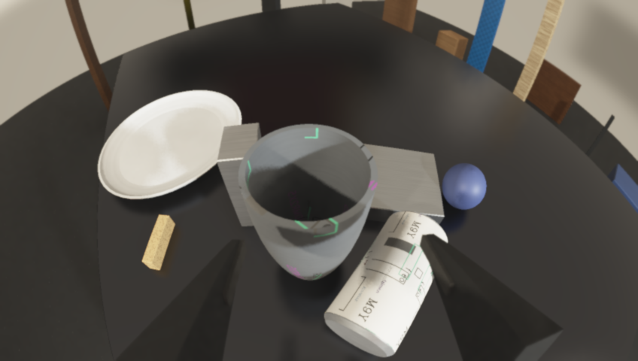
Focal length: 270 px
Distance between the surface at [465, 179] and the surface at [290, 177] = 195 millimeters
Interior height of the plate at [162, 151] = 15 millimeters
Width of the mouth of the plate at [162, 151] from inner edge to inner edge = 244 millimeters
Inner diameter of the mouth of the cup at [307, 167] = 81 millimeters
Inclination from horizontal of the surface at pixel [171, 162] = 0°
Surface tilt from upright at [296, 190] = 6°
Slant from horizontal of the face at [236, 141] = 0°
